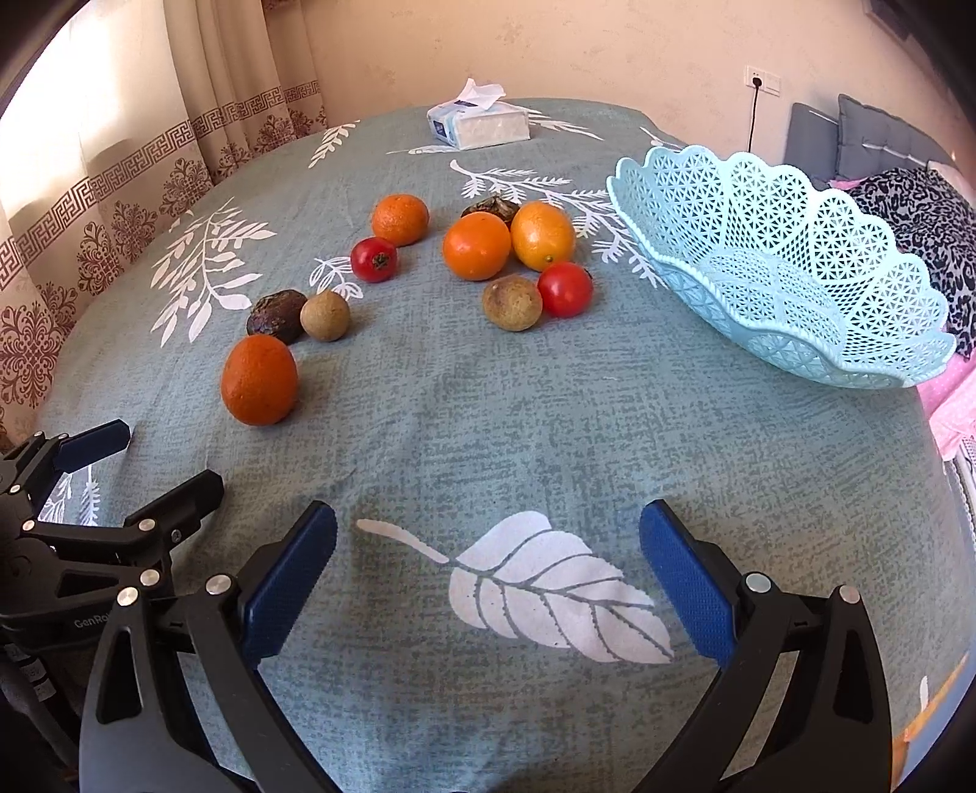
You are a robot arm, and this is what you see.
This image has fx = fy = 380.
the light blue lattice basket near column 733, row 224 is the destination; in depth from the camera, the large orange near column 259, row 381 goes farther
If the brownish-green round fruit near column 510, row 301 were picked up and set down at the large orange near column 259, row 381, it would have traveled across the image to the left.
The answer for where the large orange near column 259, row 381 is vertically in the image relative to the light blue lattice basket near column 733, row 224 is down.
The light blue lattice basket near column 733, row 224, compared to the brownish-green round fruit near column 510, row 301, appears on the right side in the image.
